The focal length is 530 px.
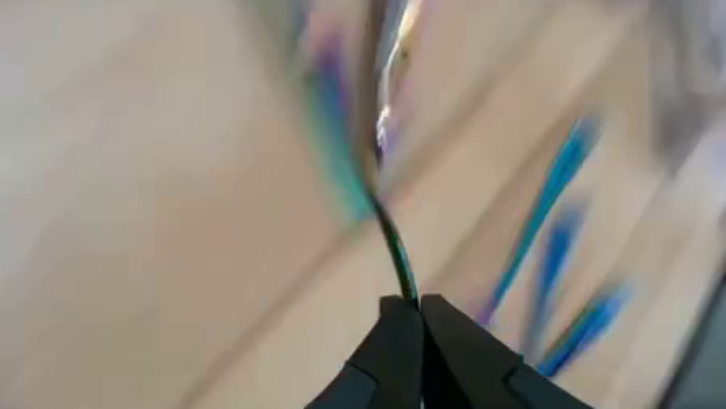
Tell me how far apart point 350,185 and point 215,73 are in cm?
7.5

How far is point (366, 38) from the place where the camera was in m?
0.258

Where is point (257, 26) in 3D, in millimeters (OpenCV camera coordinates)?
(-45, -76, 230)

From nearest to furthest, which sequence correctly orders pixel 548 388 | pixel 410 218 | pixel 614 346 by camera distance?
pixel 548 388 → pixel 410 218 → pixel 614 346

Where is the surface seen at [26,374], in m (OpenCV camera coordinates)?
(-0.112, 0.057, 0.171)

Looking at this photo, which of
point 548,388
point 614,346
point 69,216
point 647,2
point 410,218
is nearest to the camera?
point 548,388

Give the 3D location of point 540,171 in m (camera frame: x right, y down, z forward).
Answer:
(0.104, -0.019, 0.310)

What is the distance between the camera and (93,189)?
0.189 metres

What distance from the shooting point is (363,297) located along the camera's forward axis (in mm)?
240

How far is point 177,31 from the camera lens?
21.2cm

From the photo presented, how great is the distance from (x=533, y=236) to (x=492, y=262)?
3.6 cm

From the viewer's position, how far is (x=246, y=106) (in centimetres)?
22.3

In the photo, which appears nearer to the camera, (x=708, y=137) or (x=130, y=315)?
(x=130, y=315)

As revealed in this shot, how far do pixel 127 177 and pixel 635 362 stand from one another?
32.3cm

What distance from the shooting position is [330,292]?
0.761ft

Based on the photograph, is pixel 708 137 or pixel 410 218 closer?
pixel 410 218

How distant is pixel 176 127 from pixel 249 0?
6.6cm

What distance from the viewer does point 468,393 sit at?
6.5 centimetres

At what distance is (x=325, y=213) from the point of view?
23.5cm

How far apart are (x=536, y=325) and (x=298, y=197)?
6.29 inches

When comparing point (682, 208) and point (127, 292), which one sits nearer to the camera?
point (127, 292)

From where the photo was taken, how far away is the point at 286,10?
0.238 metres

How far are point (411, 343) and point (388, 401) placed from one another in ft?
0.063
